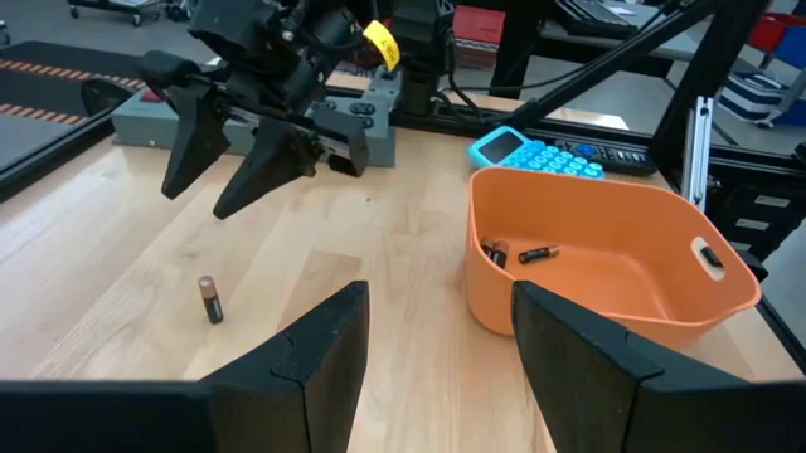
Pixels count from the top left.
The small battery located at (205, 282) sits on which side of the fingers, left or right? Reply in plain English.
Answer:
Pretty sure it's left.
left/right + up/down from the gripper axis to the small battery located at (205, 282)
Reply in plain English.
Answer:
In the gripper frame, pointing the fingers straight at the small battery located at (205, 282) calls for a shift of 5.9 inches to the left and 3.0 inches down.
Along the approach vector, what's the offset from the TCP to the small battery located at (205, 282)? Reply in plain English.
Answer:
The small battery located at (205, 282) is 6.2 inches ahead.
